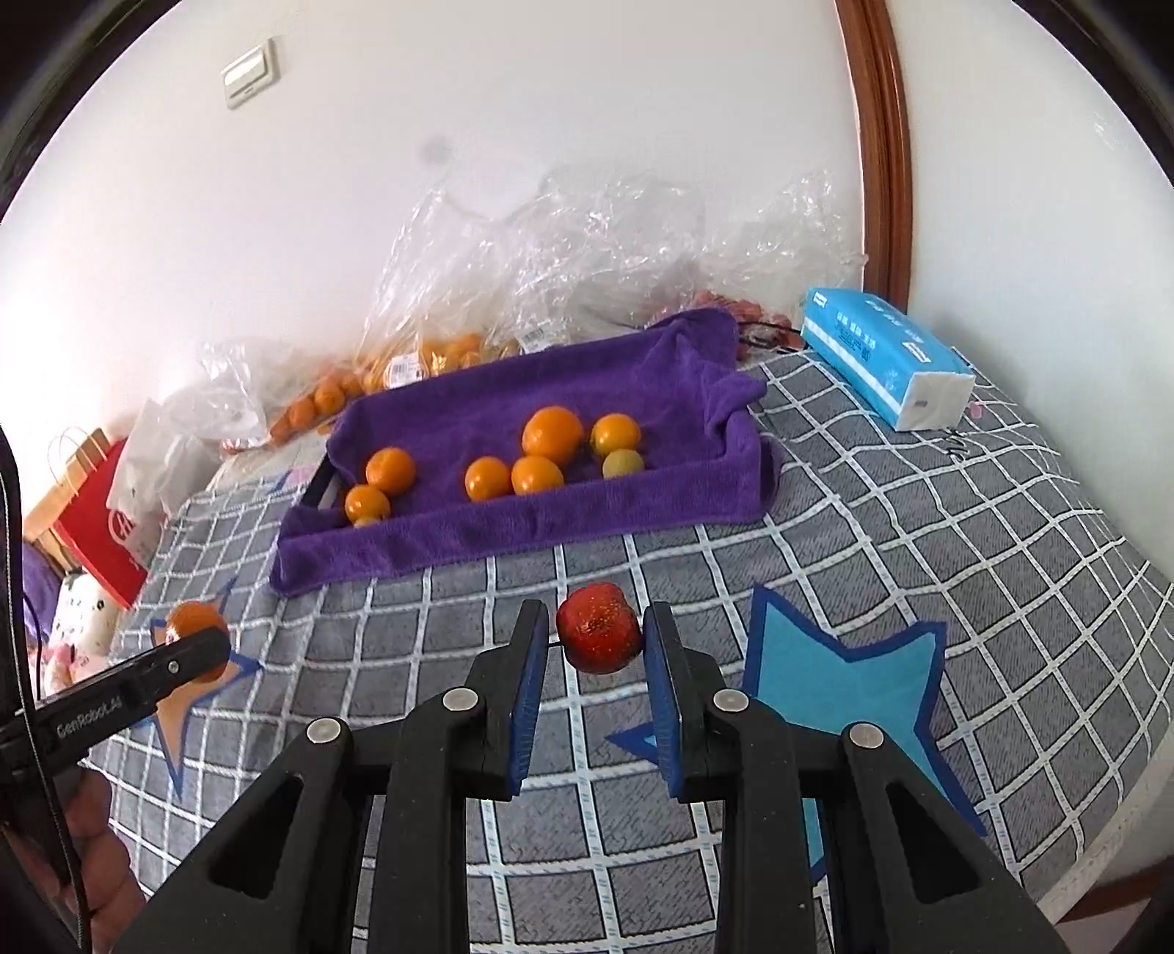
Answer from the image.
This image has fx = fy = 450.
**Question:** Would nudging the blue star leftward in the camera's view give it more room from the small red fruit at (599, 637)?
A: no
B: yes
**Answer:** A

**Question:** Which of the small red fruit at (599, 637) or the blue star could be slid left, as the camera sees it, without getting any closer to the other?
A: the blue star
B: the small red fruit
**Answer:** B

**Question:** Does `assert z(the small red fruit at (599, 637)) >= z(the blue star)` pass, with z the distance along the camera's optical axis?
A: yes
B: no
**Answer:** B

